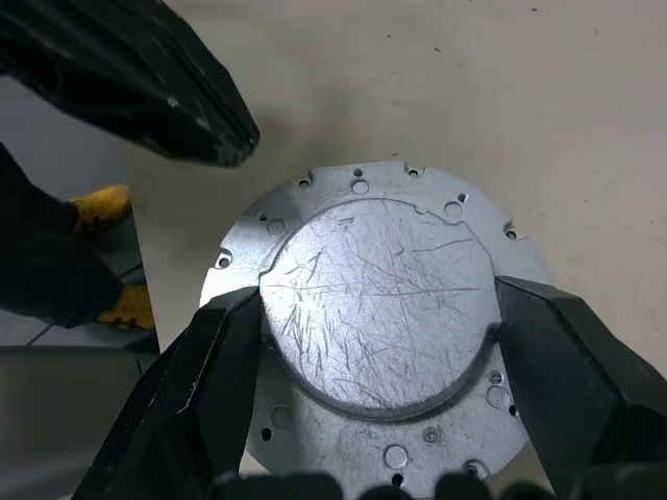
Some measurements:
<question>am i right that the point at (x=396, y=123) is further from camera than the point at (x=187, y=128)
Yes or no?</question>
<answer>Yes.</answer>
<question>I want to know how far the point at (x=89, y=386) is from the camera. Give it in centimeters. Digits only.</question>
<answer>24.1</answer>
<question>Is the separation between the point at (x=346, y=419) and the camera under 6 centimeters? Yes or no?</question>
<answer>No.</answer>
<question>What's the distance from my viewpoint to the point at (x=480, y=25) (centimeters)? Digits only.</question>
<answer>17.8</answer>
